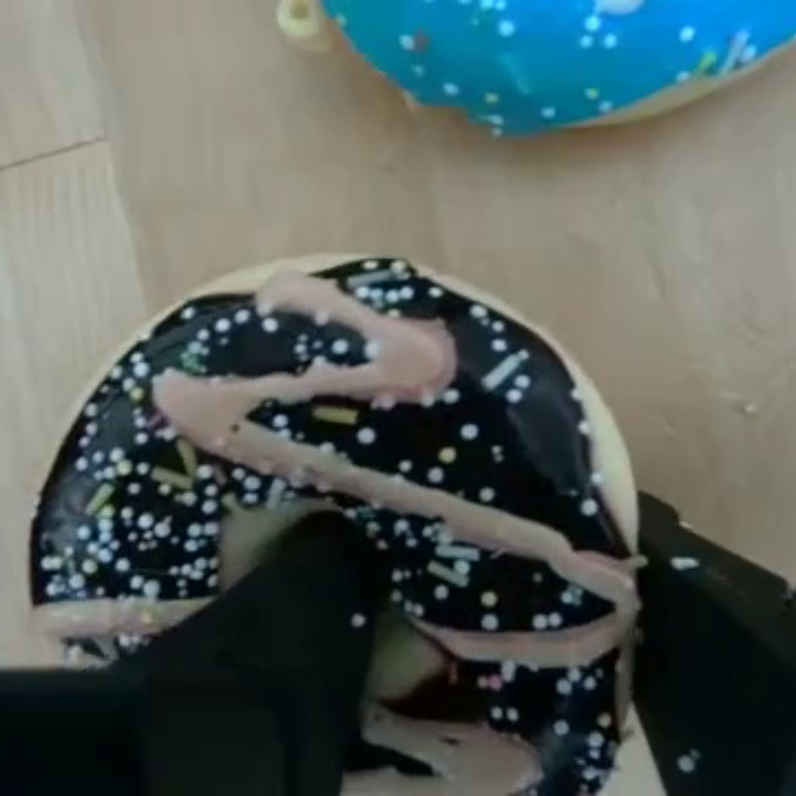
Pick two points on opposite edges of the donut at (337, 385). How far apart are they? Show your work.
Actual size ≈ 6.8 cm
Opposite edges: (89, 391), (626, 640)
Size in the image = √((626 - 89)² + (640 - 391)²) = 592 px
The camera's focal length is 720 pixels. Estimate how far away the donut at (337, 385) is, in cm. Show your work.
Distance from the camera = focal length · actual size / size in the image = 720 · 6.8 / 592 = 8.3 cm
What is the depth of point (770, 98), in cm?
8.7
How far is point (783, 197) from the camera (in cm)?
8.8
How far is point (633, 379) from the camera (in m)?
0.094
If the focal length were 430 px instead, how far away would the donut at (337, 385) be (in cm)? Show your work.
Distance from the camera = focal length · actual size / size in the image = 430 · 6.8 / 592 = 4.9 cm
